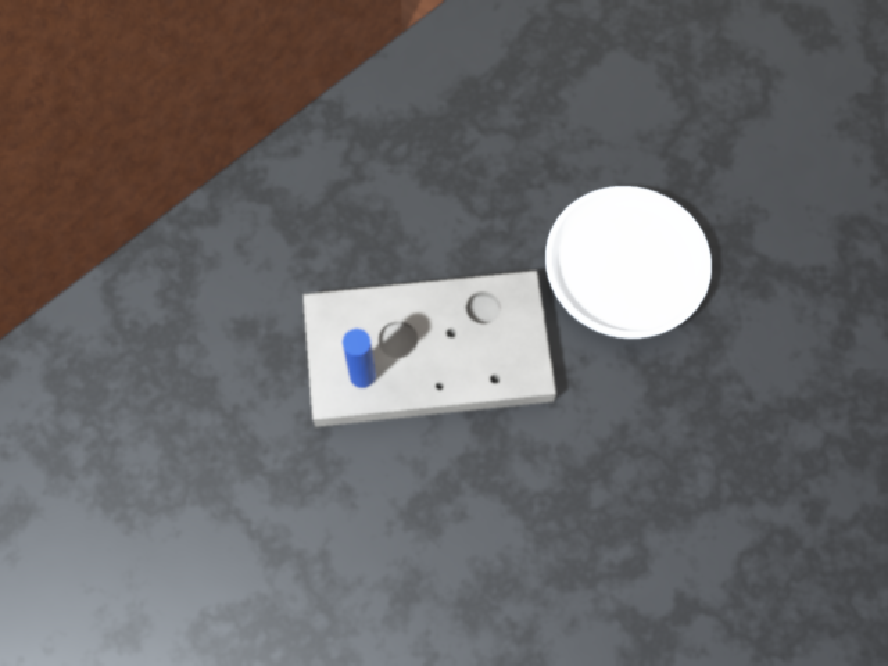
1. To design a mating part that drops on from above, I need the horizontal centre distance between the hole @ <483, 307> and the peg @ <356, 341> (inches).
3
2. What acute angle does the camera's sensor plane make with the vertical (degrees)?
69
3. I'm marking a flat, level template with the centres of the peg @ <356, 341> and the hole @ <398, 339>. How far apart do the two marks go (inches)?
1
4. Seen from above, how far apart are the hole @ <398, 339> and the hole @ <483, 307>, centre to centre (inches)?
2
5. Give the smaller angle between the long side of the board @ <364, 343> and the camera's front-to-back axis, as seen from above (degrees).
82
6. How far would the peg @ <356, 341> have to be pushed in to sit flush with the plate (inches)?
2
